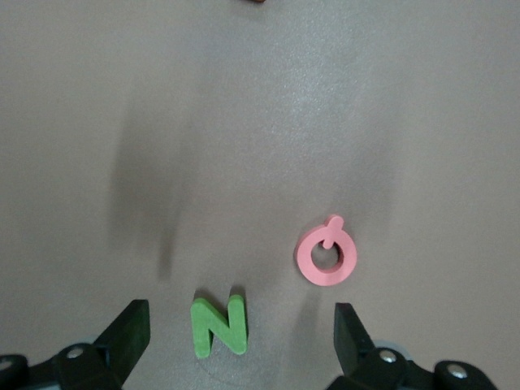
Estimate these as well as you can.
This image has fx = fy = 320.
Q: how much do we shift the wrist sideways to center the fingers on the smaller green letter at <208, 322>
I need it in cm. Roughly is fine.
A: 2 cm left.
